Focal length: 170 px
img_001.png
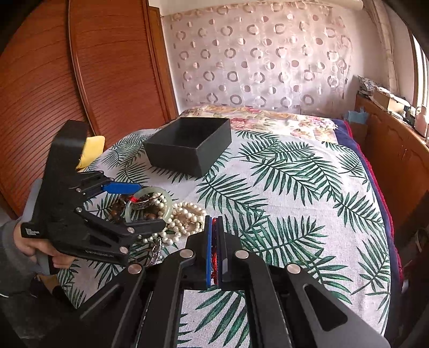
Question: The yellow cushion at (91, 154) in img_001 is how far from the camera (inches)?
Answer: 22.8 in

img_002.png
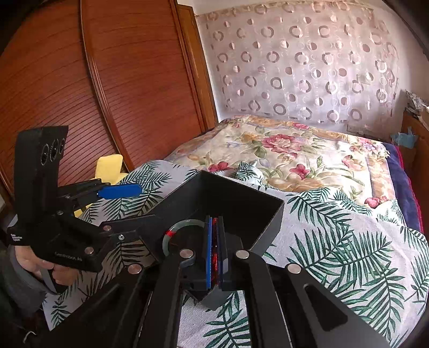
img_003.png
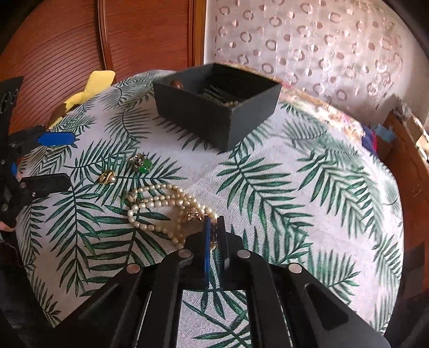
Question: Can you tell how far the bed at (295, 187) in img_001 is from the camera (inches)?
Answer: 8.9 in

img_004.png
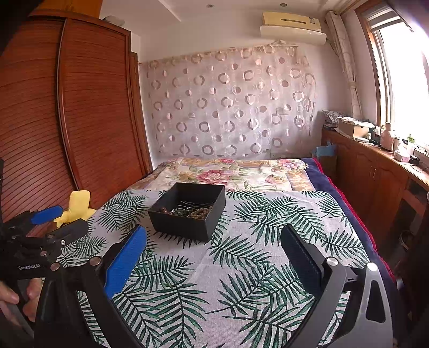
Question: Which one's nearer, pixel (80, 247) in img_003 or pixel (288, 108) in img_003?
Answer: pixel (80, 247) in img_003

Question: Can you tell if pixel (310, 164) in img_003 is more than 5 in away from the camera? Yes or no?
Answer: yes

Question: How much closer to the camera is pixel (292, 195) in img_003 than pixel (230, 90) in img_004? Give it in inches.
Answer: 66.7 in

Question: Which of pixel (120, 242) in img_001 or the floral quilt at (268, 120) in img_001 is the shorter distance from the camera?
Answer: pixel (120, 242) in img_001

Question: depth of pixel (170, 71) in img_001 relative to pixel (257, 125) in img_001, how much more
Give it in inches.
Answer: 32.5 in

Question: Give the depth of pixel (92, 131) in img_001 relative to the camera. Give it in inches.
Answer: 30.4 in

